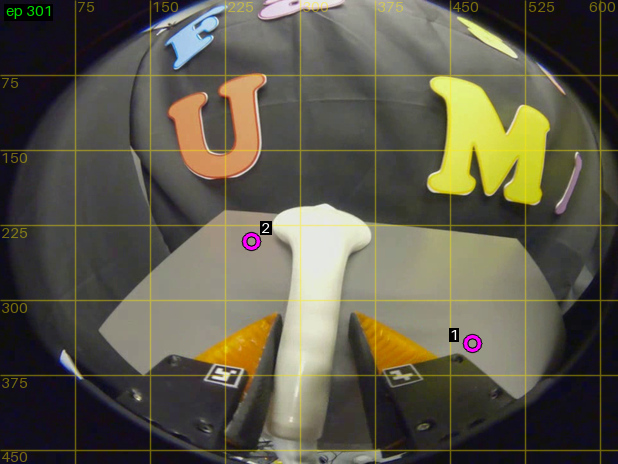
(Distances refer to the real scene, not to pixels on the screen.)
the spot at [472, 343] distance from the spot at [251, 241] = 0.224 meters
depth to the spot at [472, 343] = 0.083 meters
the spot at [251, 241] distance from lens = 0.212 meters
